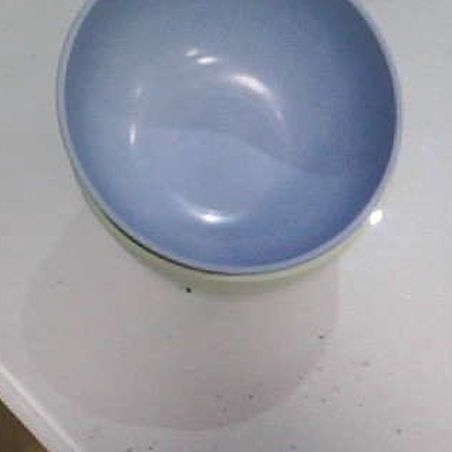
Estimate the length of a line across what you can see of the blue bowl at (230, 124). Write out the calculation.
Actual size ≈ 13.2 cm
Edge pixels: (63, 136), (397, 136)
Size in the image = 397 − 63 = 334 px
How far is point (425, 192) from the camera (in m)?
0.353
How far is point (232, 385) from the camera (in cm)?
31.0
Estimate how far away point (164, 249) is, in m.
0.260
